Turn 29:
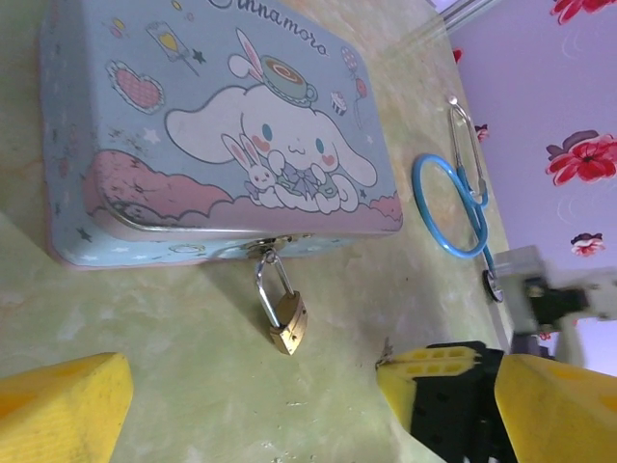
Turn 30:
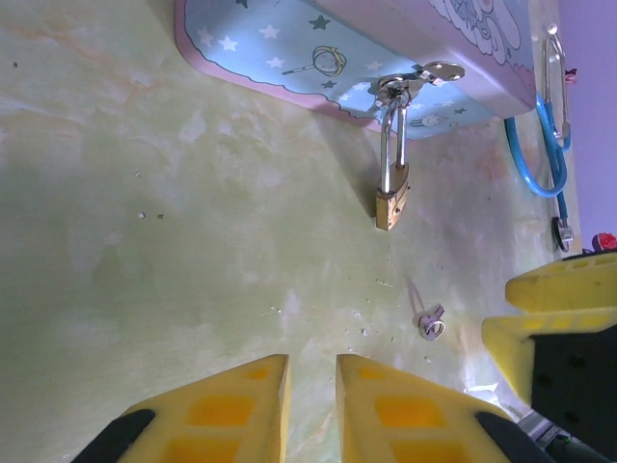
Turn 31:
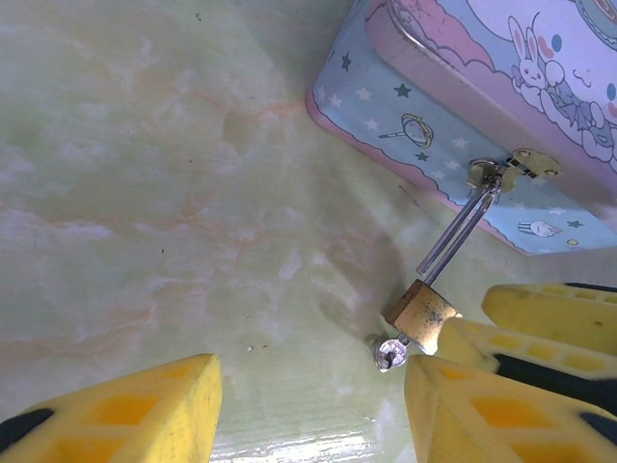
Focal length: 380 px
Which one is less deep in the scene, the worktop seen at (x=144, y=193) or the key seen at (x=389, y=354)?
worktop
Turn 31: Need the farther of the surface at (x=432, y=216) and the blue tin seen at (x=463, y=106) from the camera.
surface at (x=432, y=216)
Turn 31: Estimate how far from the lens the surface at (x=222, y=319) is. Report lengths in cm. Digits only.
15.7
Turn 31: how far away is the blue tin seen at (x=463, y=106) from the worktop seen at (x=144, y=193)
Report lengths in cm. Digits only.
12.7
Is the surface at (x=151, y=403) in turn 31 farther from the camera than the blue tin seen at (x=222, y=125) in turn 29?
No
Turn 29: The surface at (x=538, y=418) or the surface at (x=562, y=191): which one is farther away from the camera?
surface at (x=562, y=191)
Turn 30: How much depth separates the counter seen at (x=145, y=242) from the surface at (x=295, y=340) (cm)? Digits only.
4.0
